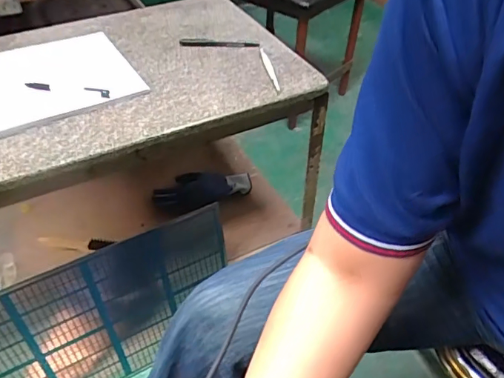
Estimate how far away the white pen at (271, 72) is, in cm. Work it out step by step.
Edges: (260, 47), (279, 91)
Actual span across the line of sight: about 8.1 cm
Span in pixels = sqrt((279 - 260)^2 + (91 - 47)^2) = 48 px
Focal length: about 460 px
Depth = focal length * actual span / span in pixels = 460 * 8.1 / 48 = 77.6 cm
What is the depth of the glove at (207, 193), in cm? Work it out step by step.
Edges: (153, 202), (249, 173)
Actual span across the line of sight: about 23.2 cm
Span in pixels = sqrt((249 - 153)^2 + (202 - 173)^2) = 100 px
Depth = focal length * actual span / span in pixels = 460 * 23.2 / 100 = 106.7 cm
